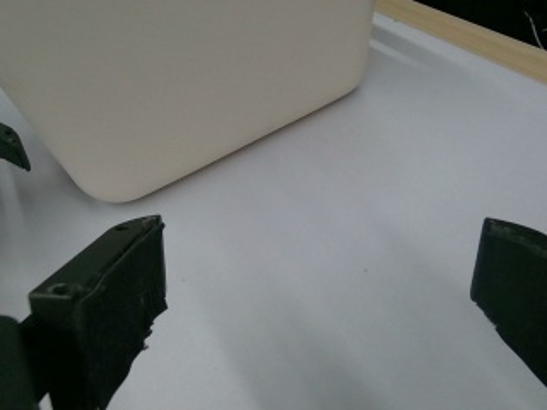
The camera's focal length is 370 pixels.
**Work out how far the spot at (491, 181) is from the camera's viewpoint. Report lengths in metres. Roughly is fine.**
About 0.24 m from the camera.

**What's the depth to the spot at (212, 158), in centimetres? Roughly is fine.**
26 cm, roughly.

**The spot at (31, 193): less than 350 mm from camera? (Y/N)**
Y.

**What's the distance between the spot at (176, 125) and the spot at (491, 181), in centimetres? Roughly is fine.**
Estimated: 21 cm.

